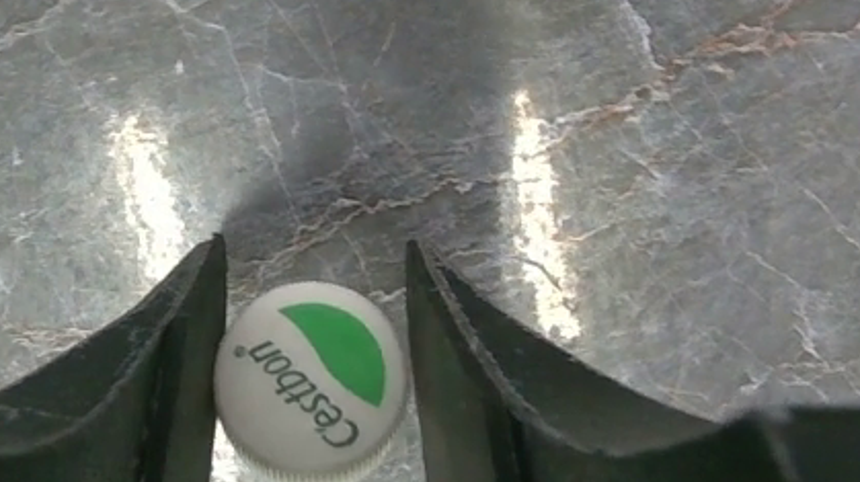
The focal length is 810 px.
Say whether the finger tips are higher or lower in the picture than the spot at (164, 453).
Higher.
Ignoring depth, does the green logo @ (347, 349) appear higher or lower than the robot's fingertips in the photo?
Lower.
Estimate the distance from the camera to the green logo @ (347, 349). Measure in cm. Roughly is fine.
13 cm.
